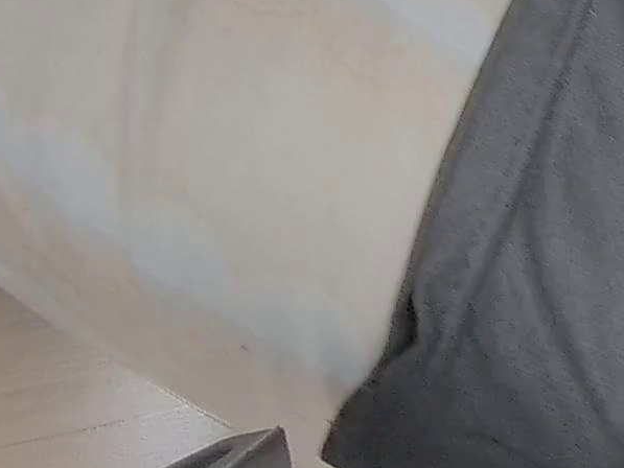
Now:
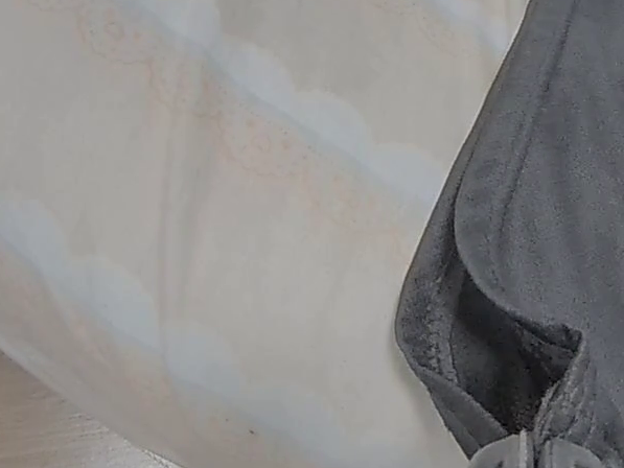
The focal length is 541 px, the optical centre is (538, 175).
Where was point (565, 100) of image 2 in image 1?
out of view
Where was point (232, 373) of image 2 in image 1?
[216, 268]
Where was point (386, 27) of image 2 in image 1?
out of view
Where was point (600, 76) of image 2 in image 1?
out of view
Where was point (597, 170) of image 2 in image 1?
out of view
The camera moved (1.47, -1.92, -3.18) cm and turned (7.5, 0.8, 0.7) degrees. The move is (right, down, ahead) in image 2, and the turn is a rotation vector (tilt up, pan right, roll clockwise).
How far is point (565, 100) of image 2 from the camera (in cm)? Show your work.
Match in image 1: out of view, so can't triangulate
Depth: about 19.3 cm
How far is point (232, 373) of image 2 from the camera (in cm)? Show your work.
Match in image 1: (216, 268)
Lens distortion: too large to triangulate
Depth: about 11.9 cm
